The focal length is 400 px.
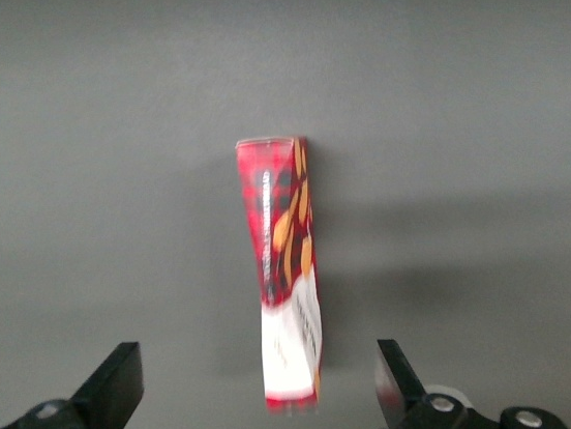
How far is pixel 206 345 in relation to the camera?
1.345ft

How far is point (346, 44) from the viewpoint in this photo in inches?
13.68

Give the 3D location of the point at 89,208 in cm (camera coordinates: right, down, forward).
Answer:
(-19.4, -0.6, 39.5)

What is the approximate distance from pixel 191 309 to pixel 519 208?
324mm

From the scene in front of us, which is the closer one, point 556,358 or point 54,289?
point 556,358

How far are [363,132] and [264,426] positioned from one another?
317 millimetres

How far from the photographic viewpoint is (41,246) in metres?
0.406

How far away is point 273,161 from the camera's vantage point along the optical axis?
269 mm

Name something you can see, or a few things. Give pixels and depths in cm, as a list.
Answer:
- box [287, 272]: 29.3 cm

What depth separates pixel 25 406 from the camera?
0.442m

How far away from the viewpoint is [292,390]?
0.964ft

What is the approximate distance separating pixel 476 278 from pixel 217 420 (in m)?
0.301

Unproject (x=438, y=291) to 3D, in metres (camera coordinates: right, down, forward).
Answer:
(0.145, 0.073, 0.380)

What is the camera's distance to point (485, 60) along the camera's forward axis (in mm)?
339

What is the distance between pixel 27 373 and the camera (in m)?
0.434

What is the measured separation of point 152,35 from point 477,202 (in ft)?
1.080

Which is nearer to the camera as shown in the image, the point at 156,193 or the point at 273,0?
the point at 273,0

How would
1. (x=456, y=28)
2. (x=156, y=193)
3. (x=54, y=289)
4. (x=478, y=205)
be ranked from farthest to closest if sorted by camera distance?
1. (x=54, y=289)
2. (x=156, y=193)
3. (x=478, y=205)
4. (x=456, y=28)
